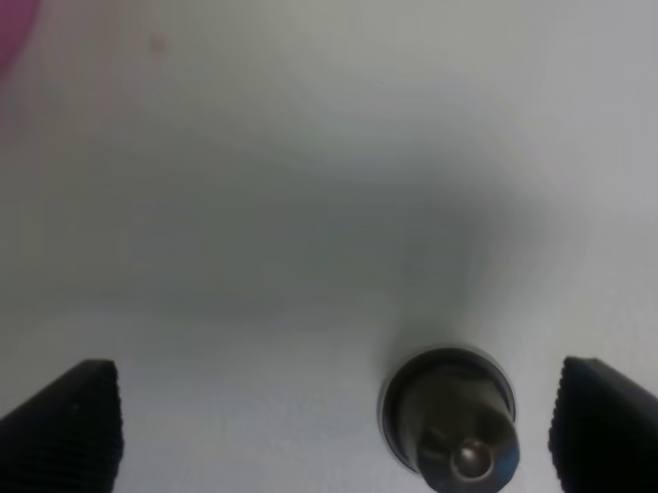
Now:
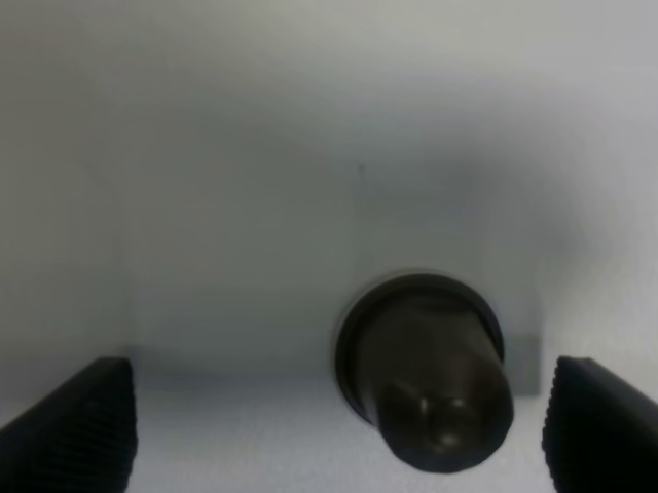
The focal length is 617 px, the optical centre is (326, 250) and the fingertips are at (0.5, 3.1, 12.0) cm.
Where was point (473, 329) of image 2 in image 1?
[490, 391]
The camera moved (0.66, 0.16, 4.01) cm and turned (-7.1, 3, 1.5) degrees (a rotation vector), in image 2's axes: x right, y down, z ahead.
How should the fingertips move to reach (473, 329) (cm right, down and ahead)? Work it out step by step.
Match in image 1: (490, 391)
Lens distortion: small, but the point shifts too little to triangulate reliably
Depth ≈ 11.4 cm
Right of the camera = (x - centre x) × depth / focal length = (473 - 326) × 11.4 / 617 = 2.7 cm
Down from the camera = (y - centre y) × depth / focal length = (329 - 250) × 11.4 / 617 = 1.5 cm
From the fingertips = (right, down, depth) - fingertips = (2.7, 1.5, 11.4) - (0.5, 3.1, 12.0) = (2.2, -1.6, -0.6) cm
Is that point where the fingertips would close? maybe
